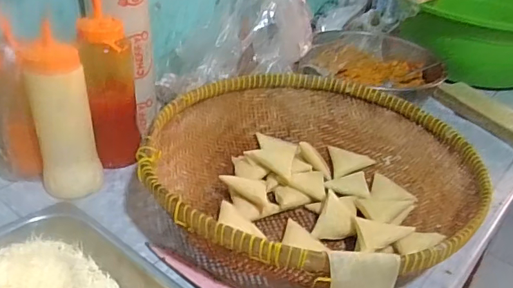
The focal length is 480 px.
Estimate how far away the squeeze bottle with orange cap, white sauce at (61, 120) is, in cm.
61.4
